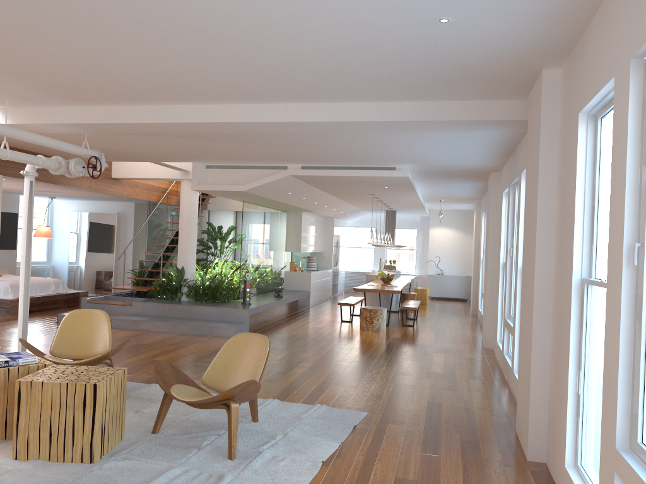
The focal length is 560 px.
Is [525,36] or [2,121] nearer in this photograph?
[525,36]

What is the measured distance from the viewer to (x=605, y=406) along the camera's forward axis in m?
2.58

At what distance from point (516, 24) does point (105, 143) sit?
228 inches

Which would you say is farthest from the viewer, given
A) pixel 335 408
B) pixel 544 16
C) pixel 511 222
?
pixel 511 222

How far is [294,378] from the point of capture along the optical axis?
6140 mm

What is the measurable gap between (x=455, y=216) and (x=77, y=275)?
10.8 m

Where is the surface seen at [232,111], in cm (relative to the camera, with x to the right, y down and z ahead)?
(-87, -126, 540)

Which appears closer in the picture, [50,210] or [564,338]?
[564,338]

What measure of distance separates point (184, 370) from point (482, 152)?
4.41 meters

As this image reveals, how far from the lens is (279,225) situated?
1303 centimetres

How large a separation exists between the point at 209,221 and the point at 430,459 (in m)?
10.2

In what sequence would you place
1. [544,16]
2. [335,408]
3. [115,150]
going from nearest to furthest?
1. [544,16]
2. [335,408]
3. [115,150]

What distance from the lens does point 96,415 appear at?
360 cm

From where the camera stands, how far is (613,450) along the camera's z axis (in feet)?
7.98

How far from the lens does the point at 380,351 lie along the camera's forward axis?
7.92 m

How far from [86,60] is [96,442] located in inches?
109

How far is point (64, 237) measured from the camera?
14342 mm

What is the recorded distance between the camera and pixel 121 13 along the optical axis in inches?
131

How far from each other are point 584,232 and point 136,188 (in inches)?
379

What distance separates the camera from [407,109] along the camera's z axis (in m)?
5.03

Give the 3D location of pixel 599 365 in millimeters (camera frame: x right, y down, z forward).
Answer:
(1478, 659, 2988)

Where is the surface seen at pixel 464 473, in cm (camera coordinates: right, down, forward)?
(94, 154, 371)
